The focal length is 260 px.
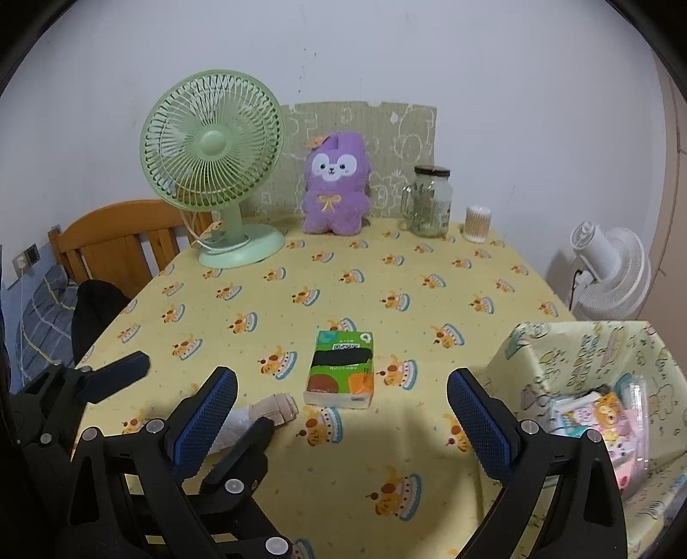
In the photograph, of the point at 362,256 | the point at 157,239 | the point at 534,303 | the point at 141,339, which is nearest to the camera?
the point at 141,339

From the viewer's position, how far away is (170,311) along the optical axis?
0.321 meters

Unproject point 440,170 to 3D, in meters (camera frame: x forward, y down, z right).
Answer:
(0.433, -0.235, 0.186)

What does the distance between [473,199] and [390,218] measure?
8.53 inches

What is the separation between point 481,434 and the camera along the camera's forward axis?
0.074m

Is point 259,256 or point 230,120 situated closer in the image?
point 230,120

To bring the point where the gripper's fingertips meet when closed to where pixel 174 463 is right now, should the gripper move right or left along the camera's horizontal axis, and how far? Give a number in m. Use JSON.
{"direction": "left", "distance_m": 0.051}

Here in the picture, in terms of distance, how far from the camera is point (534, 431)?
6.1 centimetres

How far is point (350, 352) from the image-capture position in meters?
0.228

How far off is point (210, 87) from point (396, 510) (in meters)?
0.487

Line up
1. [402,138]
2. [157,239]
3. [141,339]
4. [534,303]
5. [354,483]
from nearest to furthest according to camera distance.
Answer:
[354,483] → [141,339] → [534,303] → [402,138] → [157,239]

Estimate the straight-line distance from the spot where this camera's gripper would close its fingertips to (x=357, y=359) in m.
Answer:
0.095

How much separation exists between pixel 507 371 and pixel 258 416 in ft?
0.582

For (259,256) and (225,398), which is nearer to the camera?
(225,398)

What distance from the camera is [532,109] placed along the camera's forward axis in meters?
0.400

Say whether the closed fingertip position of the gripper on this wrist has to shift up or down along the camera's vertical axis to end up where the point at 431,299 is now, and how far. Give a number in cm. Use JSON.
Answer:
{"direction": "up", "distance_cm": 3.2}

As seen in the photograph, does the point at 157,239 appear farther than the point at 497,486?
Yes

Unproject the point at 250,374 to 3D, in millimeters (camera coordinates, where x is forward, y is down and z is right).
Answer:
(238, 76, -88)

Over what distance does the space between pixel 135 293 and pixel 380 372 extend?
923 millimetres

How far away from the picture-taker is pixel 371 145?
0.516m

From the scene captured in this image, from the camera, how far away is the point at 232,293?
359mm

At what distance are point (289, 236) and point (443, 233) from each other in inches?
12.49

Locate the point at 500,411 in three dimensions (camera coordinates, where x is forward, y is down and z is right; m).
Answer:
(0.074, 0.040, 0.055)

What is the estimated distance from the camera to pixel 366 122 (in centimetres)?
48.7

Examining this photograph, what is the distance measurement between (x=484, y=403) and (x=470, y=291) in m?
0.298

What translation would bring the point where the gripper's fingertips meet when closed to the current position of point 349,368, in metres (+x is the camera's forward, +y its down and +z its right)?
(0.085, 0.023, 0.006)

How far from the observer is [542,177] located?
49.7cm
